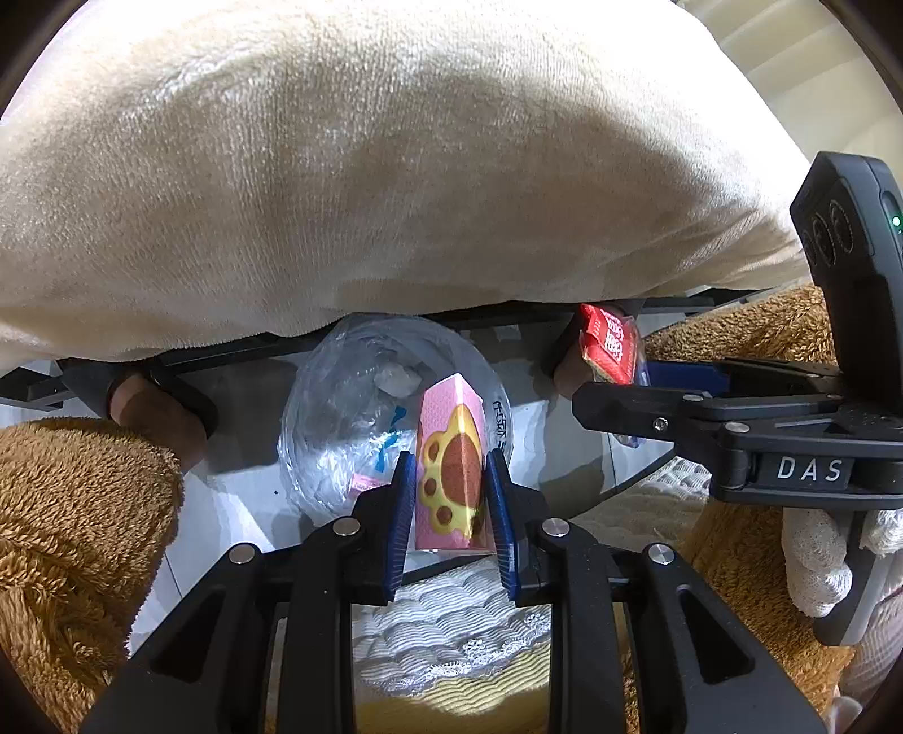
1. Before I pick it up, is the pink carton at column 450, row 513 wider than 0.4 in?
Yes
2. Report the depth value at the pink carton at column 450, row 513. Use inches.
3.9
